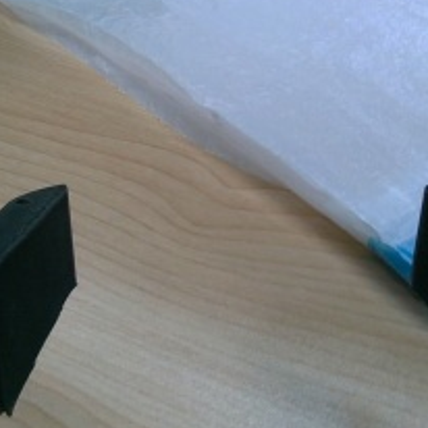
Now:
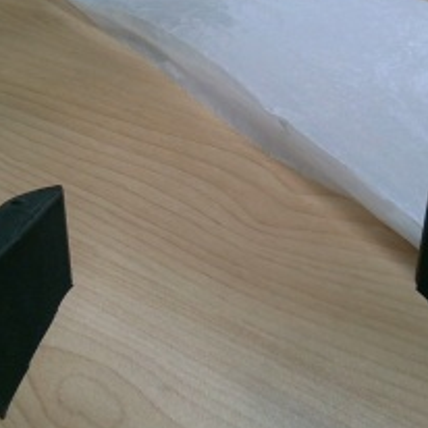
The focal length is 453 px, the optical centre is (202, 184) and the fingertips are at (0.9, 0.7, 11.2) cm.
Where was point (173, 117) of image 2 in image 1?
[102, 116]
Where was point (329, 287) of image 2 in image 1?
[267, 289]
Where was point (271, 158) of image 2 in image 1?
[206, 153]
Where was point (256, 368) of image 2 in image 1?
[190, 387]
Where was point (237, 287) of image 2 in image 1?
[171, 298]
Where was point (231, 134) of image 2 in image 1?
[164, 129]
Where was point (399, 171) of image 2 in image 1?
[337, 156]
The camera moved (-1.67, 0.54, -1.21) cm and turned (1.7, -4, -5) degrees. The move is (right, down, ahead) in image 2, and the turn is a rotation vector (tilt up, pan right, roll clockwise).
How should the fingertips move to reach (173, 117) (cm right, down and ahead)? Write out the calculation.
Match in image 1: (102, 116)
Lens distortion: small
Corrected for the turn = (102, 116) rotated by (-1.7, 4, 5) degrees = (141, 123)
Disparity in x = 141 - 173 = -32 px
Pixels from centre = 141 - 202 = -61 px
Depth = (focal length × move right - pixels from centre × move ahead) / disparity = (453 × (-1.67) - (-61) × (-1.21)) / (-32) = (-756.51 - 73.81) / (-32) = -830.32 / (-32) = 25.9 cm
Right of the camera = (x - centre x) × depth / focal length = (173 - 202) × 25.9 / 453 = -1.7 cm
Down from the camera = (y - centre y) × depth / focal length = (117 - 184) × 25.9 / 453 = -3.8 cm
From the fingertips = (right, down, depth) - fingertips = (-1.7, -3.8, 25.9) - (0.9, 0.7, 11.2) = (-2.6, -4.5, 14.7) cm
Between the fingers? no
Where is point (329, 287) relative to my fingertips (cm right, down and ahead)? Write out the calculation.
Match in image 1: (267, 289)
Lens distortion: small
Corrected for the turn = (267, 289) rotated by (-1.7, 4, 5) degrees = (290, 311)
Disparity in x = 290 - 329 = -39 px
Pixels from centre = 290 - 202 = 88 px
Depth = (focal length × move right - pixels from centre × move ahead) / disparity = (453 × (-1.67) - 88 × (-1.21)) / (-39) = (-756.51 - (-106.48)) / (-39) = -650.03 / (-39) = 16.7 cm
Right of the camera = (x - centre x) × depth / focal length = (329 - 202) × 16.7 / 453 = 4.7 cm
Down from the camera = (y - centre y) × depth / focal length = (287 - 184) × 16.7 / 453 = 3.8 cm
From the fingertips = (right, down, depth) - fingertips = (4.7, 3.8, 16.7) - (0.9, 0.7, 11.2) = (3.8, 3.1, 5.5) cm
Between the fingers? no
